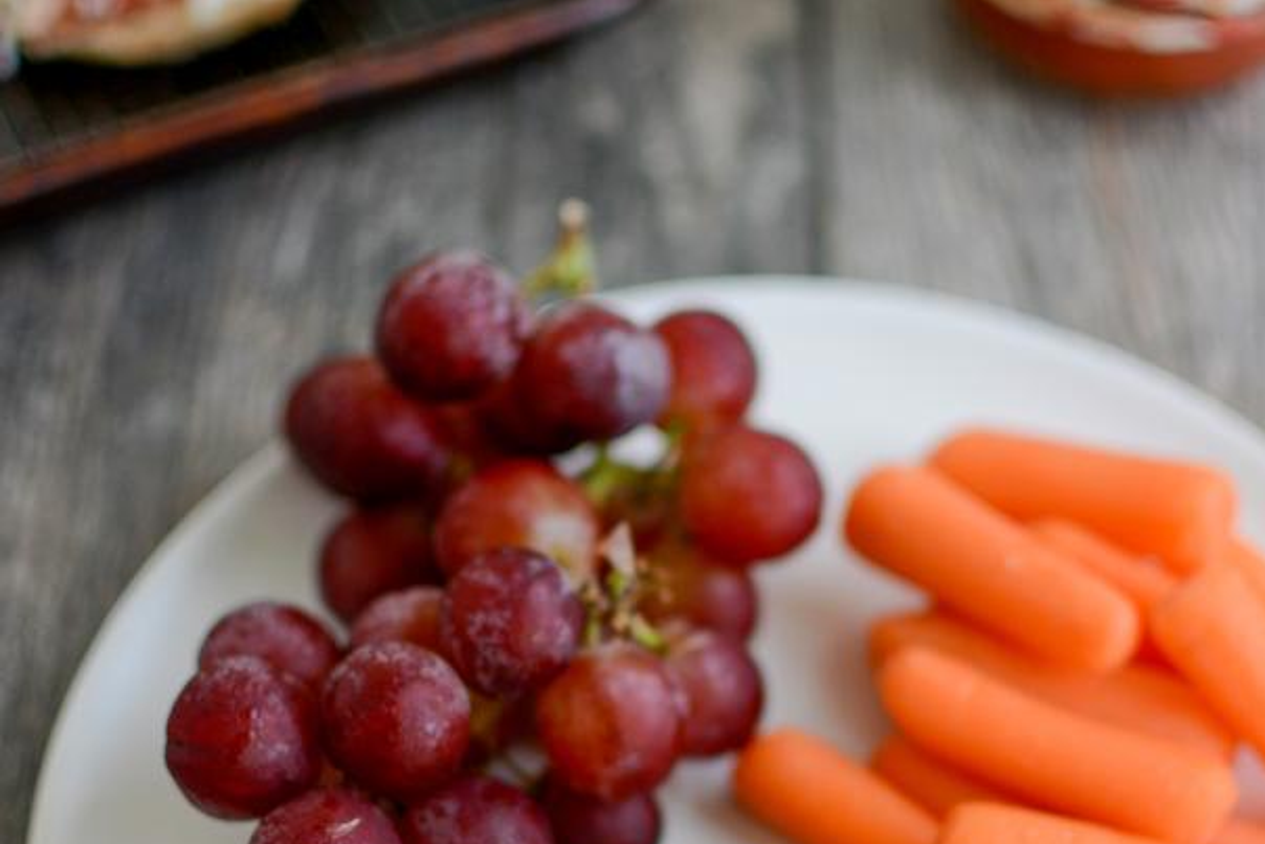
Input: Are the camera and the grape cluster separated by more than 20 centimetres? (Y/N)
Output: Y
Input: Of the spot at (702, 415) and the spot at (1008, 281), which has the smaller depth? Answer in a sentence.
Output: Comparing the spot at (702, 415) and the spot at (1008, 281), the smaller distance from the camera belongs to the spot at (702, 415).
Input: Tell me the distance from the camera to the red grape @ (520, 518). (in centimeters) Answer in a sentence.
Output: From the viewpoint of this photo, the red grape @ (520, 518) is 47.8 centimetres away.
